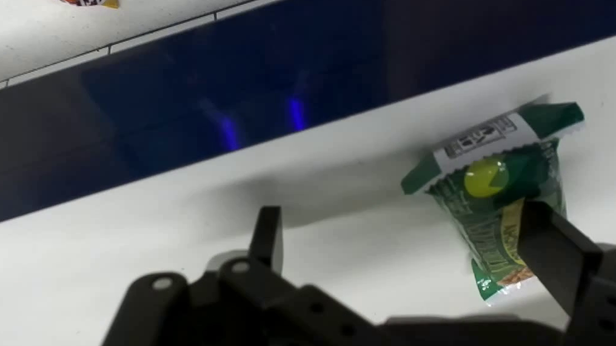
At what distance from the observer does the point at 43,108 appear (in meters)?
0.171

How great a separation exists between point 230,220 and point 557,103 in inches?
4.68

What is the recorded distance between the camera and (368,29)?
0.513ft

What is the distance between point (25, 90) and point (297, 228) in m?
0.122

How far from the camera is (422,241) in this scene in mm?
204

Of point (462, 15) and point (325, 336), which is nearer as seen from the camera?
point (325, 336)

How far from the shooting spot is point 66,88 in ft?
0.575

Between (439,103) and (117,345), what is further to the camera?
(439,103)

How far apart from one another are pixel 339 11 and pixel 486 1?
2.05 inches

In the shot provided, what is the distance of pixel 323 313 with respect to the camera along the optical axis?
0.291ft

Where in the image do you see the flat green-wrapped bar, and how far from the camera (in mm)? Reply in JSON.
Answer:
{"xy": [480, 209], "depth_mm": 151}

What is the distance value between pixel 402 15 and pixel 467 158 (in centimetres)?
5.7

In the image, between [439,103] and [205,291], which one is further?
[439,103]

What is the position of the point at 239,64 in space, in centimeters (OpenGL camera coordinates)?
(-2.5, 3.9, -16.1)

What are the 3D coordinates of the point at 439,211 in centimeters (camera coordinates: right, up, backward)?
(5.6, -1.7, -18.7)

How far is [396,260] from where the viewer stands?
21.4 cm

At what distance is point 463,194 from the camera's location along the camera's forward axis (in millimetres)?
147

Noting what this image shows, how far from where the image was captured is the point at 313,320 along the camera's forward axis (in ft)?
0.284
